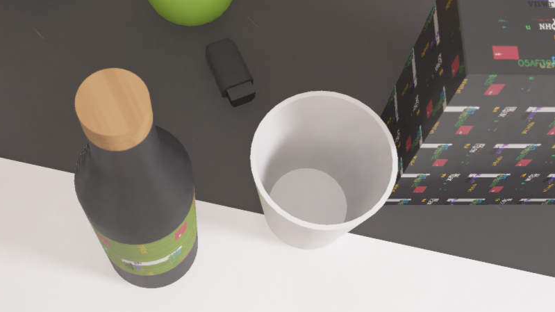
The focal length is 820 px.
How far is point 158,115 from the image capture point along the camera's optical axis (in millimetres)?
582

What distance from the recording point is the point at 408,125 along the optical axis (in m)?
0.495

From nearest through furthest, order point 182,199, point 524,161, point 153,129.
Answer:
point 153,129 < point 182,199 < point 524,161

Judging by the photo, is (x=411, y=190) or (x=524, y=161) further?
(x=411, y=190)

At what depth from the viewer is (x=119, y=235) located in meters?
0.415

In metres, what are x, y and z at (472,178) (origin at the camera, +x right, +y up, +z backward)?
(0.124, -0.015, -0.521)

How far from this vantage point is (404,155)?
50.4cm

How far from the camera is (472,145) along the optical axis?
1.524ft

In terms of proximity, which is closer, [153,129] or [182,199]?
[153,129]

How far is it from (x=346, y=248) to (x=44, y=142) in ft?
0.726

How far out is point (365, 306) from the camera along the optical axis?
54.3 centimetres

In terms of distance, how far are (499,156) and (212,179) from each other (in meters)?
0.196

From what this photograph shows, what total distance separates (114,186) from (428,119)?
17.5 cm

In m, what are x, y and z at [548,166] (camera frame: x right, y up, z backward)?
(0.166, -0.006, -0.502)

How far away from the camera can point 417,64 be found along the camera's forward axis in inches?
18.54

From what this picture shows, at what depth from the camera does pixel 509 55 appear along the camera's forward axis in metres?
0.384

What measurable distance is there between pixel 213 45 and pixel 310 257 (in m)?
0.166

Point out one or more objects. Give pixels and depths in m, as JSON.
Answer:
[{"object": "plug", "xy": [230, 71], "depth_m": 0.577}, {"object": "cup", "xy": [321, 167], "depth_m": 0.565}, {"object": "bottle", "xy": [135, 182], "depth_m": 0.378}]
